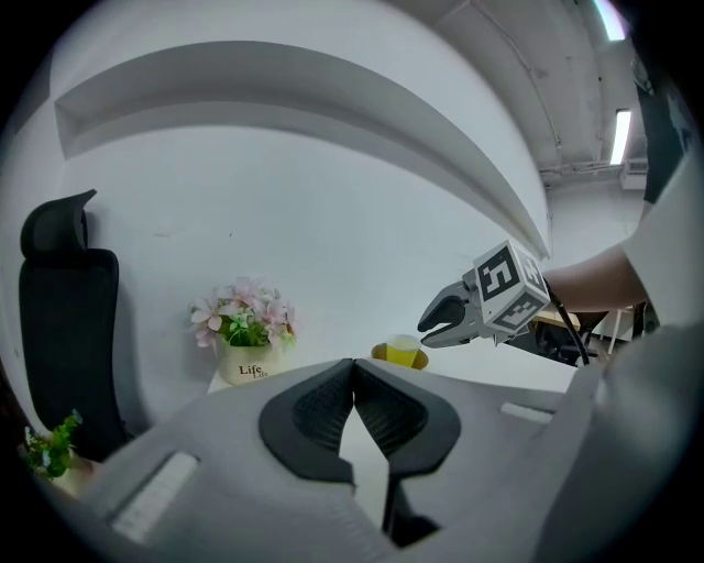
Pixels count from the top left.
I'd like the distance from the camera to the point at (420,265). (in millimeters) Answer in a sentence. Relative to the camera, the point at (420,265) sits at a depth of 563 mm.
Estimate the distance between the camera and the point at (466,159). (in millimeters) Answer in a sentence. The scene depth at the point at (466,159) is 535 mm.
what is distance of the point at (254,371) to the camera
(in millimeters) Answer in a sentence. From the lens, the point at (254,371) is about 252 mm away.
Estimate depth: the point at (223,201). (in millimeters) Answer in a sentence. As far as I can tell, the point at (223,201) is 298 mm from the camera.
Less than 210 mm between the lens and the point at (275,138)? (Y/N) N
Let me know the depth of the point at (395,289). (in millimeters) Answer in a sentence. In camera coordinates, the point at (395,289) has a depth of 522 mm.
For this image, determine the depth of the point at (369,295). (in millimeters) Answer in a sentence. From where the picture was taken, the point at (369,295) is about 483 mm away.
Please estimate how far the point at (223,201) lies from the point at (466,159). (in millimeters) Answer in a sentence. The straight-line distance between the point at (223,201) and the point at (466,159) is 883 mm.
